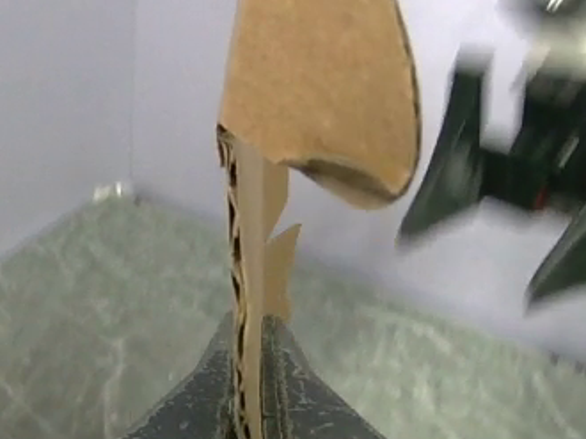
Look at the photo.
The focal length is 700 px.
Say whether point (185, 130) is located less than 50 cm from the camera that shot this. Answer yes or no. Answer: No
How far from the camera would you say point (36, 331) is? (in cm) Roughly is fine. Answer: The scene depth at point (36, 331) is 74 cm.
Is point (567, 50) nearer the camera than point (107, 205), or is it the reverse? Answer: Depth-wise, of point (567, 50) and point (107, 205), the nearer is point (567, 50).
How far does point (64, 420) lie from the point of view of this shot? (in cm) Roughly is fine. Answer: In this image, the depth of point (64, 420) is roughly 64 cm.
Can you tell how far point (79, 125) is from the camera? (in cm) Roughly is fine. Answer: From where the picture was taken, point (79, 125) is about 89 cm away.
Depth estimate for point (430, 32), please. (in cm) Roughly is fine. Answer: From the viewpoint of this photo, point (430, 32) is 77 cm away.
